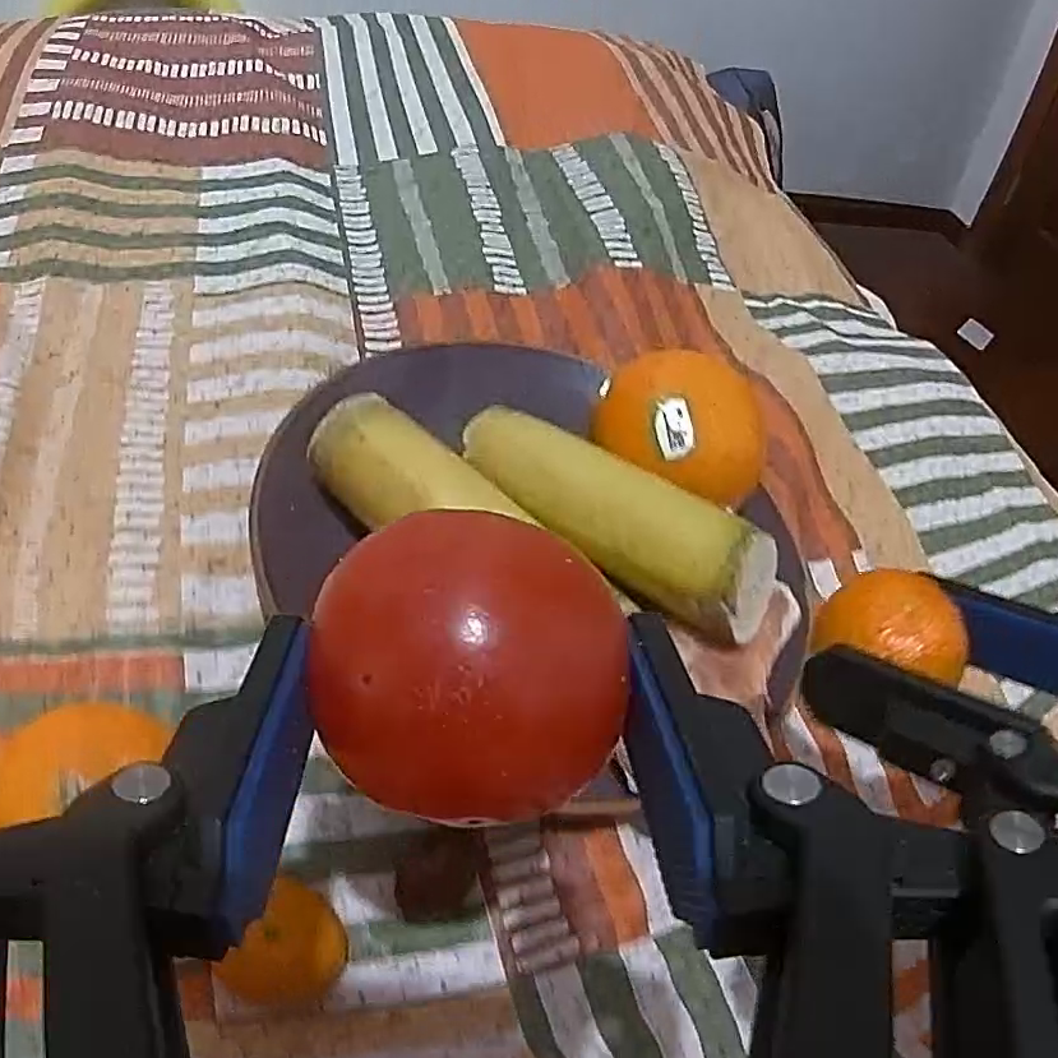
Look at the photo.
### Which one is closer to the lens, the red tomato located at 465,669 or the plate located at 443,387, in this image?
red tomato

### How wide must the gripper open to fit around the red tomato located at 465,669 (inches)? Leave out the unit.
1.7

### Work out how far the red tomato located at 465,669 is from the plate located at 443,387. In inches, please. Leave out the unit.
8.5

